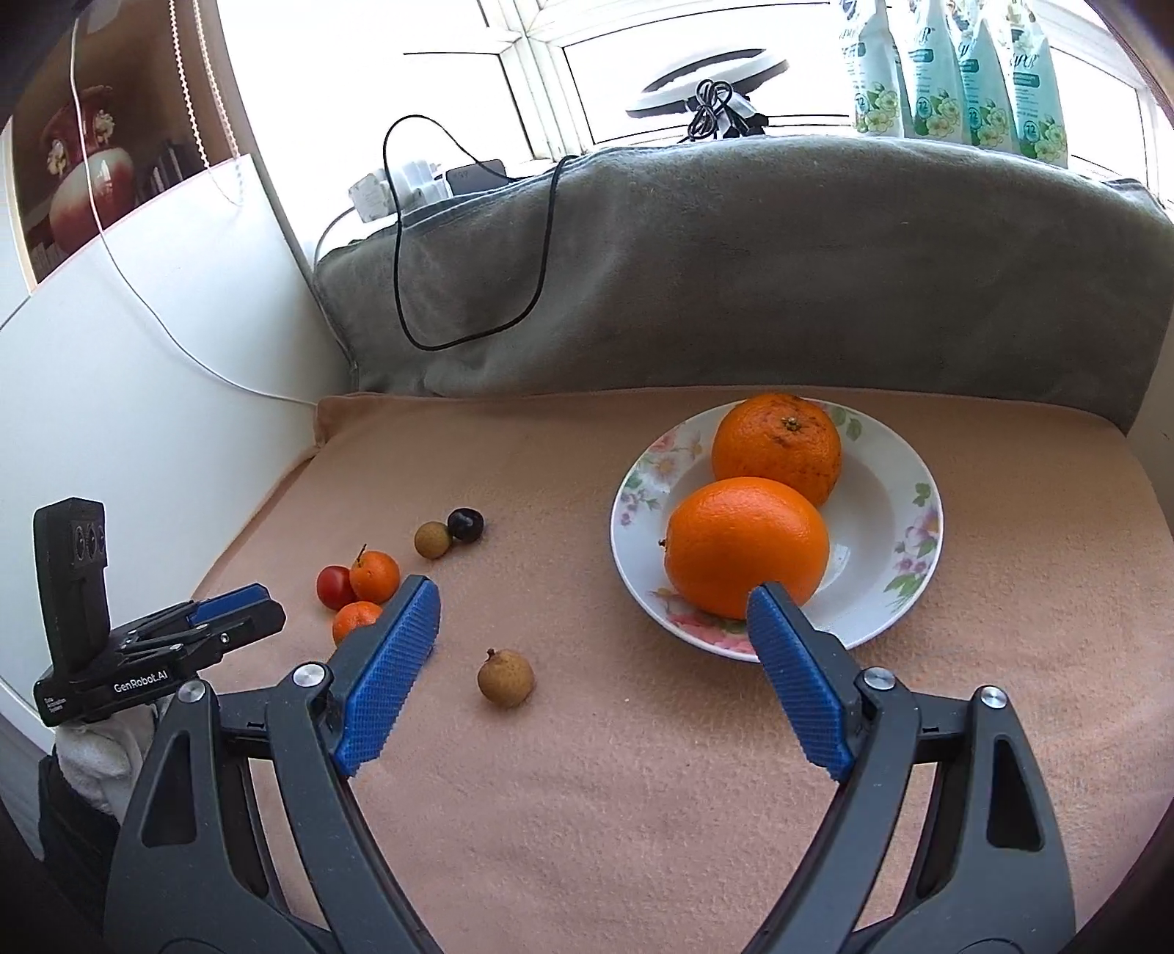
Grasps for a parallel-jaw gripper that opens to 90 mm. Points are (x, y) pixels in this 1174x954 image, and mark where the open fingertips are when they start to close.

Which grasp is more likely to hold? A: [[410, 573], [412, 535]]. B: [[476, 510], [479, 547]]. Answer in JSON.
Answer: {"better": "B", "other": "misses"}

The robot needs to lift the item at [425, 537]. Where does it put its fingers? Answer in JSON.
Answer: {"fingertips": [[446, 514], [460, 568]]}

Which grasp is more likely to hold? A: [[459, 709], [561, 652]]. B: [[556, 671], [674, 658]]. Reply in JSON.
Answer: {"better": "A", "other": "misses"}

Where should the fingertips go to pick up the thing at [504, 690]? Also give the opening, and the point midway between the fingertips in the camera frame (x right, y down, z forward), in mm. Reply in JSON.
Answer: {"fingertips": [[475, 714], [543, 649]], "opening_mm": 50, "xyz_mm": [-41, 111, 209]}

